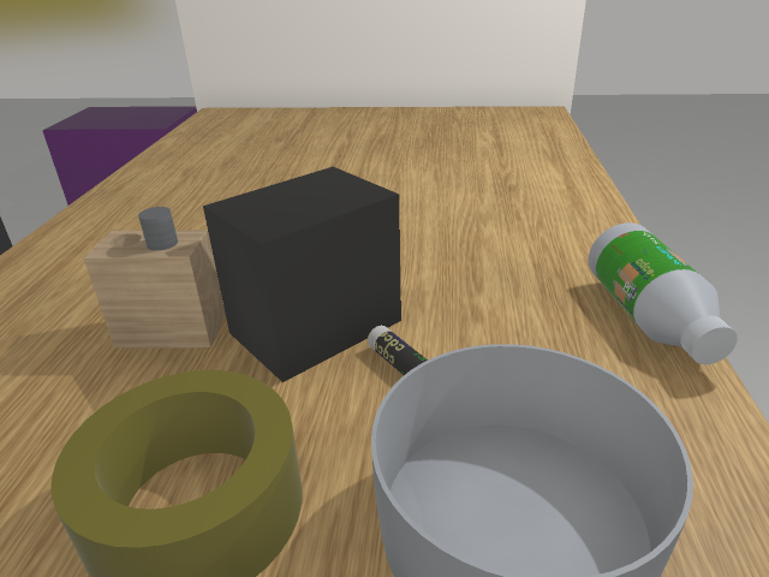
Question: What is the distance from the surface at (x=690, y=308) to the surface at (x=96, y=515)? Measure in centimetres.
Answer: 36.2 cm.

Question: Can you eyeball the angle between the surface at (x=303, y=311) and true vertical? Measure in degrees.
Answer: 0°.

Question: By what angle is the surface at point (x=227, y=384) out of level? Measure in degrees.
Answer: 0°.

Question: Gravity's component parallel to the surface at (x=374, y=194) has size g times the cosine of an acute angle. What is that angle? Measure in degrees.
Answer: 90°.

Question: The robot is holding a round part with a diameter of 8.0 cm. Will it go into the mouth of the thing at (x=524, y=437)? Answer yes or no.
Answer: Yes.

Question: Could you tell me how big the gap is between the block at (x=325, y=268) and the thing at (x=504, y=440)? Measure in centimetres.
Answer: 10.4 cm.

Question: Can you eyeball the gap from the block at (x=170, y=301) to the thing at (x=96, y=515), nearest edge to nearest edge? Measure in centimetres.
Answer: 8.7 cm.

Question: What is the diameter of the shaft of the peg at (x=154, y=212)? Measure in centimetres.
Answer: 2.1 cm.

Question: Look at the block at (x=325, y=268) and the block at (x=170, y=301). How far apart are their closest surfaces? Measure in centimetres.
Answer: 1.0 cm.

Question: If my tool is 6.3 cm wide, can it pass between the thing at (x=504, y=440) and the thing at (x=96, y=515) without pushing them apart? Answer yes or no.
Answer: No.

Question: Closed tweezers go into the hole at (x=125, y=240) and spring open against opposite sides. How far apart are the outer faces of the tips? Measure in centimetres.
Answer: 2.1 cm.

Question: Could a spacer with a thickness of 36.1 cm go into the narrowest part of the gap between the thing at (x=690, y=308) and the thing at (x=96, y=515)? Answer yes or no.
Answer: No.

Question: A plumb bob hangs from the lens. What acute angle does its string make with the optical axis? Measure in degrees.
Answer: 58°.

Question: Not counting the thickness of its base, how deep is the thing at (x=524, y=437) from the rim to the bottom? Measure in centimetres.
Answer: 5.8 cm.

